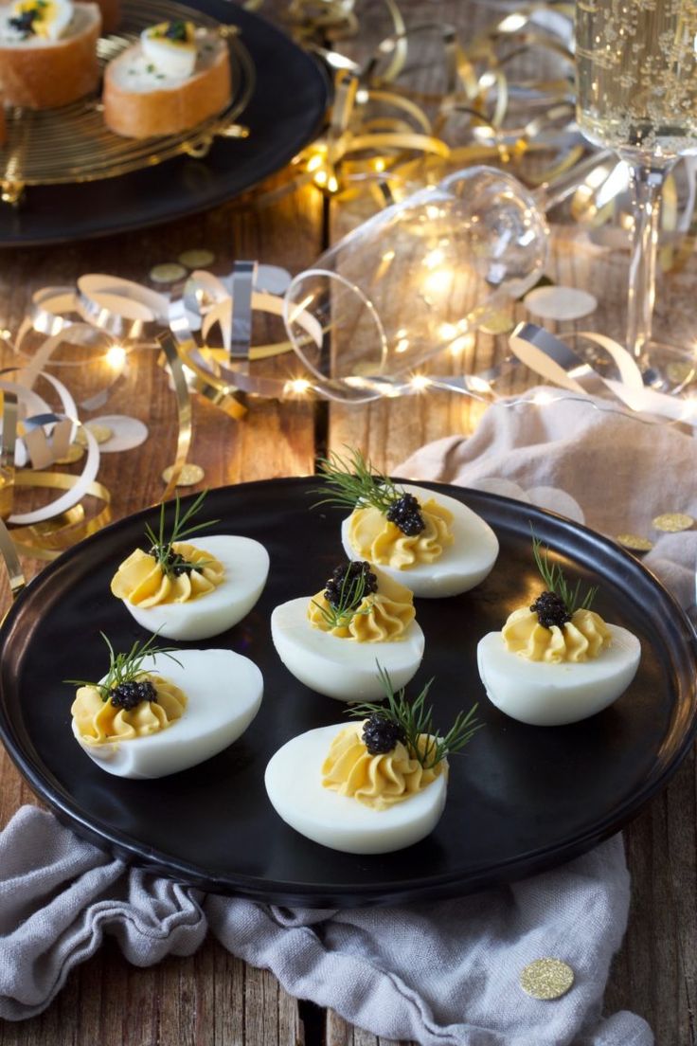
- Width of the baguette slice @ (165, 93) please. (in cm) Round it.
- 6cm or so.
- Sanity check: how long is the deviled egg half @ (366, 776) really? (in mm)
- around 63mm
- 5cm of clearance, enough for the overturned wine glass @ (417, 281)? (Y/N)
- N
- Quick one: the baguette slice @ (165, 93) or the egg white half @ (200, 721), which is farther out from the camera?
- The baguette slice.
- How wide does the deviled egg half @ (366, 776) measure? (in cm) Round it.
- I'd estimate 4cm.
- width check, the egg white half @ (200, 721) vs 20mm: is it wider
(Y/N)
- Y
